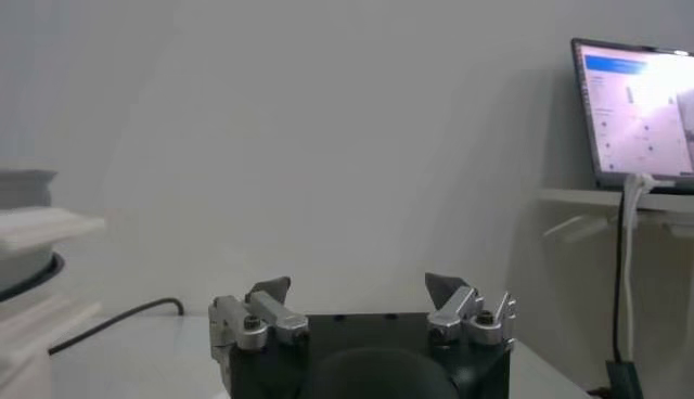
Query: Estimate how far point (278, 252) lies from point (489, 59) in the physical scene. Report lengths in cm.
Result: 46.8 centimetres
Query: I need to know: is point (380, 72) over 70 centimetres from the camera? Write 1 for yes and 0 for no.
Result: 0
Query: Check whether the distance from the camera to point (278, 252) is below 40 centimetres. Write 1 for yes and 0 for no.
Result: 0
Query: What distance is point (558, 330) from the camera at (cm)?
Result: 64.1 centimetres
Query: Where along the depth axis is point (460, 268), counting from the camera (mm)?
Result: 607 millimetres
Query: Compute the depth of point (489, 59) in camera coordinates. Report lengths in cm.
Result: 58.8 centimetres
